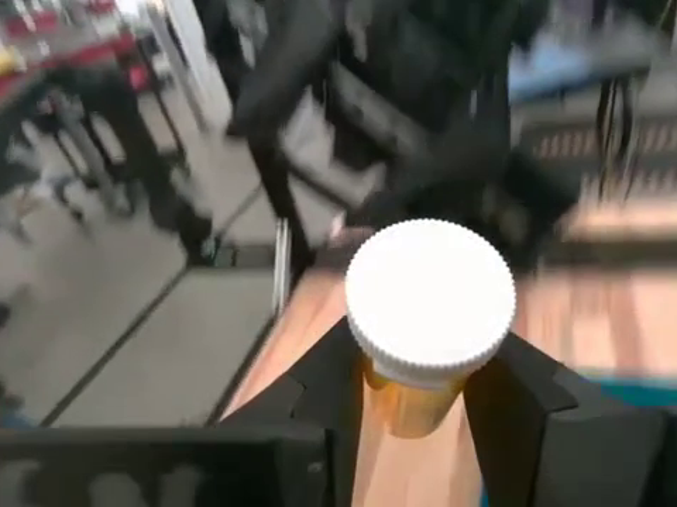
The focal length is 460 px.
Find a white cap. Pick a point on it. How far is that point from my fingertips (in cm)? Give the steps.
Where the fingertips would meet: pixel (402, 335), depth ≈ 10.9 cm
White cap: pixel (429, 276), depth ≈ 7.0 cm
Ahead = object depth − fingertip depth = 7.0 − 10.9 = -3.9 cm
Right of the fingertips ≈ 0.0 cm
Down from the fingertips ≈ -1.6 cm
Straight-line distance = √(ahead² + right² + down²) = √((-3.9)² + 0.0² + (-1.6)²) = 4.2 cm
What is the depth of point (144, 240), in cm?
329.0
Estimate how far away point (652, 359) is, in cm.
56.0
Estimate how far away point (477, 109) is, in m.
0.199
